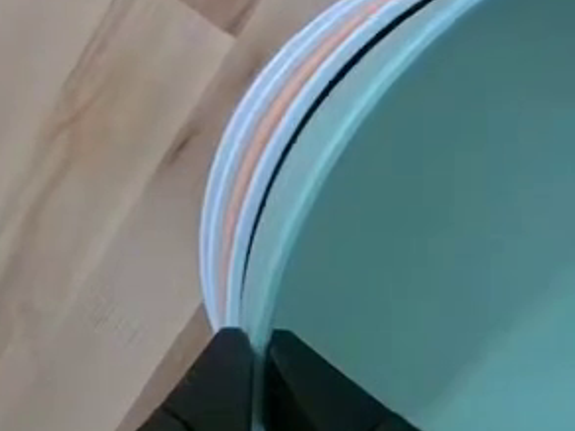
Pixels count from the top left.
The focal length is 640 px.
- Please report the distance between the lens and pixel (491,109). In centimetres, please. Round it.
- 12 centimetres
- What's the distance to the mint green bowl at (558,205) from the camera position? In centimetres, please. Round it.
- 14 centimetres
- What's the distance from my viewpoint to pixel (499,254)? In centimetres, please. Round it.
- 14 centimetres
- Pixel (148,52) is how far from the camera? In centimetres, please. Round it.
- 22 centimetres
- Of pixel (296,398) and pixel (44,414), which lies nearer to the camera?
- pixel (296,398)
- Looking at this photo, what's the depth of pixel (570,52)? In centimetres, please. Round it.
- 12 centimetres
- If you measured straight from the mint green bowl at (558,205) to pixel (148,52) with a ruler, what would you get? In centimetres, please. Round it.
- 14 centimetres
